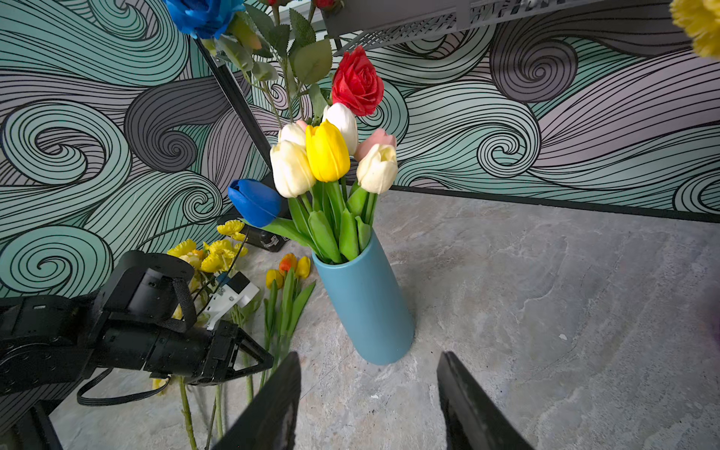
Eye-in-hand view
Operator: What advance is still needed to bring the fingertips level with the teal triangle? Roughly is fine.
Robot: Not found
